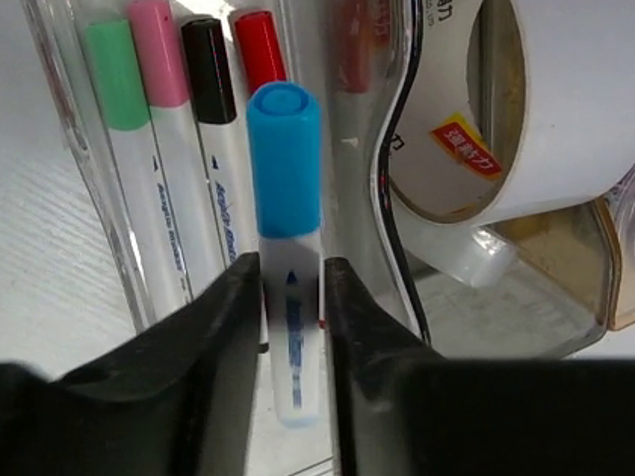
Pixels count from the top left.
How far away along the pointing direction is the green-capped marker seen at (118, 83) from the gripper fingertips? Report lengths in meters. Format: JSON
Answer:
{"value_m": 0.051}
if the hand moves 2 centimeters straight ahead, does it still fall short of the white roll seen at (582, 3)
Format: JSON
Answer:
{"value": true}
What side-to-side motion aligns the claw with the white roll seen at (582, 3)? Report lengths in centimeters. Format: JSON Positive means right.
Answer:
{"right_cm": 6.8}
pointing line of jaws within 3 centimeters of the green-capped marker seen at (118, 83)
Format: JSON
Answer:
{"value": false}
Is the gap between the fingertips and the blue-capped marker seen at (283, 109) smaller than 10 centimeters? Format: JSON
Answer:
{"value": true}
